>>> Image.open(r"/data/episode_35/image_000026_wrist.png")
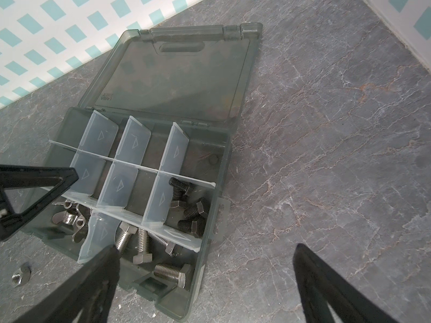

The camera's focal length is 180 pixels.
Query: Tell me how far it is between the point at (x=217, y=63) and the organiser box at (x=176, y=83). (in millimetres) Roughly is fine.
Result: My estimate is 82 mm.
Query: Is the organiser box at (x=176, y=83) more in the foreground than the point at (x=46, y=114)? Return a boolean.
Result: true
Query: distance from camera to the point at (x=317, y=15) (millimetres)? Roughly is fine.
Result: The depth is 295 mm.
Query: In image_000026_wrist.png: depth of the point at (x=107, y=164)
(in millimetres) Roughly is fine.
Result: About 309 mm from the camera.
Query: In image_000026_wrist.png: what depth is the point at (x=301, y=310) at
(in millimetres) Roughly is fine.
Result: 203 mm, roughly.
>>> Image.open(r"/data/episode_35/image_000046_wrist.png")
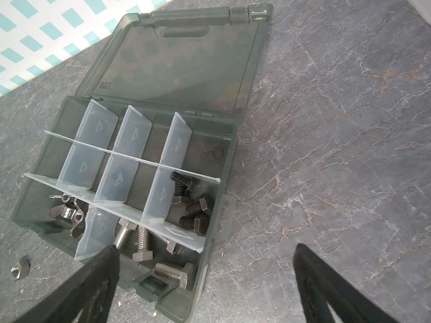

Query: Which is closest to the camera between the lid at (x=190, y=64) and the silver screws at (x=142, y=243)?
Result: The silver screws is nearer.
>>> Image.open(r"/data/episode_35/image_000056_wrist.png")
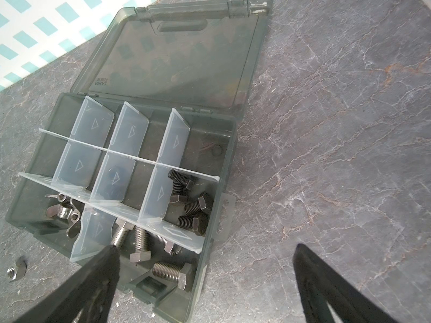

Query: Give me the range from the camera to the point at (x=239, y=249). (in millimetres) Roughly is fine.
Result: Roughly 214 mm from the viewpoint.
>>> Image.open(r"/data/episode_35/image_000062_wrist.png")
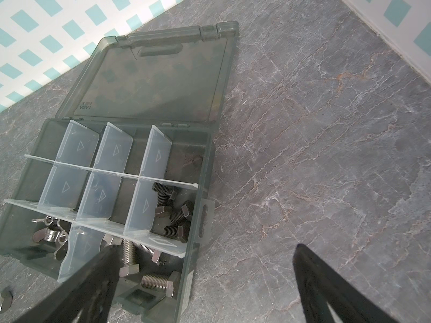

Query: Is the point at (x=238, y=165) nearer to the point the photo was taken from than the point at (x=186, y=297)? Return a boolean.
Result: false
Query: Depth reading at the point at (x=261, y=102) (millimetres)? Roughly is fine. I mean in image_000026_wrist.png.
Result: Estimated at 278 mm.
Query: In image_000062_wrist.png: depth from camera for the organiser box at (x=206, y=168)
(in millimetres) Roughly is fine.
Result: Around 207 mm.
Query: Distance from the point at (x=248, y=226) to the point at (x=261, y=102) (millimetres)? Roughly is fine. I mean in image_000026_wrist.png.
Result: It's about 170 mm.
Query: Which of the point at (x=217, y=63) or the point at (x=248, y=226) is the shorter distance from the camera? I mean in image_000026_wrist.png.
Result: Closer: the point at (x=248, y=226)
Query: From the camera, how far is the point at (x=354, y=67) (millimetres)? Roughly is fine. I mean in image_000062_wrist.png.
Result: Maybe 248 mm.
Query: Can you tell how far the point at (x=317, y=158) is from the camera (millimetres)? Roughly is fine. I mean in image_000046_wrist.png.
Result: Roughly 222 mm.
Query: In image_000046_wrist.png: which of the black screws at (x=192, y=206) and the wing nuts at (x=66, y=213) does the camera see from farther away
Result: The farther one is the wing nuts.
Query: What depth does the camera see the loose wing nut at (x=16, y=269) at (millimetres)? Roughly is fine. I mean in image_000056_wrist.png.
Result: I'd say 270 mm.
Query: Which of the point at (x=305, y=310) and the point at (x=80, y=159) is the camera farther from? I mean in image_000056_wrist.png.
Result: That's the point at (x=80, y=159).
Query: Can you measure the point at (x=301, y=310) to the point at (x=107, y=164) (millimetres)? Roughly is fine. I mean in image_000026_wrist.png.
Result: Just about 333 mm.
